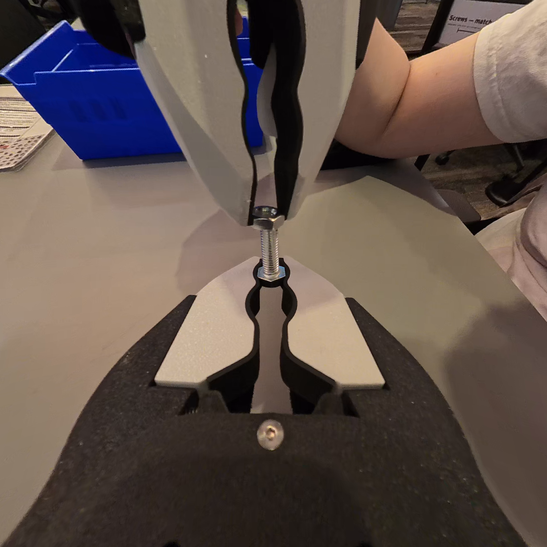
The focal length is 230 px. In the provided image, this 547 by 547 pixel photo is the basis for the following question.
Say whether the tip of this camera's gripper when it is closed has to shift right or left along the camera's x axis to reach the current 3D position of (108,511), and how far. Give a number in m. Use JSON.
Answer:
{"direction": "left", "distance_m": 0.027}

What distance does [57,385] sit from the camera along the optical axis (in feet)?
0.579

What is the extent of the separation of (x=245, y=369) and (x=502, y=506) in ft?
0.671

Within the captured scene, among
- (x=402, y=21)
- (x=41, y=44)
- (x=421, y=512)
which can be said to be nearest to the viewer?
(x=421, y=512)

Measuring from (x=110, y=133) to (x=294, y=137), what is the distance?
0.344 m

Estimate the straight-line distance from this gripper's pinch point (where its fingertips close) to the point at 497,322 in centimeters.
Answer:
22.0

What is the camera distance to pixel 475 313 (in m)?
0.212

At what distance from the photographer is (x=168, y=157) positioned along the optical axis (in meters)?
0.338

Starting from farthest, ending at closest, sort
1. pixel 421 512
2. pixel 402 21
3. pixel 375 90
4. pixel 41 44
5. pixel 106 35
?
pixel 402 21, pixel 41 44, pixel 375 90, pixel 106 35, pixel 421 512

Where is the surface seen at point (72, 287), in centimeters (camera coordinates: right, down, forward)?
(-19.4, 1.3, 22.2)

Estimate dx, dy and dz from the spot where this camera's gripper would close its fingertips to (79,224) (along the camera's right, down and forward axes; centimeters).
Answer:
(-22.4, -4.9, 12.2)

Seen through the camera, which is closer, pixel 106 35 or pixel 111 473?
pixel 111 473

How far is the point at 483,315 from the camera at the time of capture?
212 mm

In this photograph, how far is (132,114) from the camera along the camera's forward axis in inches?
11.31

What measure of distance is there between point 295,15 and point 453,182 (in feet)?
6.189

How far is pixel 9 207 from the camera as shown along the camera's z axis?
27.9cm

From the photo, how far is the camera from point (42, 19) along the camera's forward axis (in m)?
3.006

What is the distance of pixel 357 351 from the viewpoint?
7.3cm

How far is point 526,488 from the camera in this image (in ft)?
0.486

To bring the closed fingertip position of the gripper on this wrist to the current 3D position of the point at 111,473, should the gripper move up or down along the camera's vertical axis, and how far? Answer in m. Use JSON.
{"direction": "down", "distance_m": 0.045}

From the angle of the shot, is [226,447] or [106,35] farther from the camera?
[106,35]

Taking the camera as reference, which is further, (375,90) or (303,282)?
(375,90)

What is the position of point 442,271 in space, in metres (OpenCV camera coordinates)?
(0.174, -0.002, 0.237)

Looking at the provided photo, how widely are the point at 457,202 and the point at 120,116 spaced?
0.592 meters

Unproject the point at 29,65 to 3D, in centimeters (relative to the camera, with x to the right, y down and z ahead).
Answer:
(-29.0, -24.7, 27.3)

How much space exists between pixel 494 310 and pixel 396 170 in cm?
21.6
